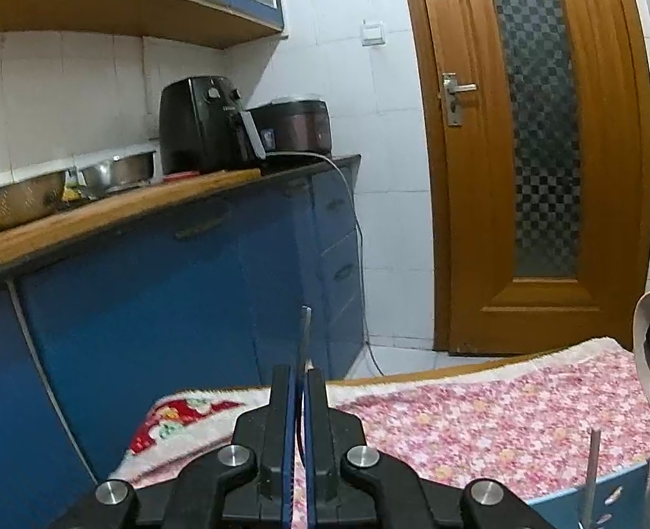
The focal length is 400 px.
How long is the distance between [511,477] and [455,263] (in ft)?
3.846

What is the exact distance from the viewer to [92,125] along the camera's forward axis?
3.100 ft

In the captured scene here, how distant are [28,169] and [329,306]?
970 mm

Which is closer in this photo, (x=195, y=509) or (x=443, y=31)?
(x=195, y=509)

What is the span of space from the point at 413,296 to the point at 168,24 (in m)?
1.327

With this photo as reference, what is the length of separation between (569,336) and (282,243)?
114.1 centimetres

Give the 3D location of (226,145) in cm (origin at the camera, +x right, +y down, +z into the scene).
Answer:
(-26.5, -32.7, 102.6)

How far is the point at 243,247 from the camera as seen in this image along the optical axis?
81.4 centimetres

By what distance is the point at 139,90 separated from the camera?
1096 mm

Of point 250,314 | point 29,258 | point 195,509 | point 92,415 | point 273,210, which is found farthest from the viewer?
point 273,210

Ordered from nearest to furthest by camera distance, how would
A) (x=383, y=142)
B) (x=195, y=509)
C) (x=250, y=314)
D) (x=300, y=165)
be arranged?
(x=195, y=509), (x=250, y=314), (x=300, y=165), (x=383, y=142)

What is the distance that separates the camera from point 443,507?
2.61 inches

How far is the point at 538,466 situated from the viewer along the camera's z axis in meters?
0.267

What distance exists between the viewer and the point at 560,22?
0.991 meters

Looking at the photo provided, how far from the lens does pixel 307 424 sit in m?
0.093

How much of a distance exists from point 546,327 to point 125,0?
1.723 meters

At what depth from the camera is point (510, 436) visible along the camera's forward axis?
0.311 meters

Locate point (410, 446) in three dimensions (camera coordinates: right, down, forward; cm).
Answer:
(7.8, 16.0, 31.8)

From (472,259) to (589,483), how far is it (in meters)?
1.291

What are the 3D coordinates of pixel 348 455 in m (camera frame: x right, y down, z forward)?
(0.005, 0.040, 0.077)

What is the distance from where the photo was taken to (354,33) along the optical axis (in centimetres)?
128.9

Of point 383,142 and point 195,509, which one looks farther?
point 383,142

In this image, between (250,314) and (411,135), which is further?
(411,135)
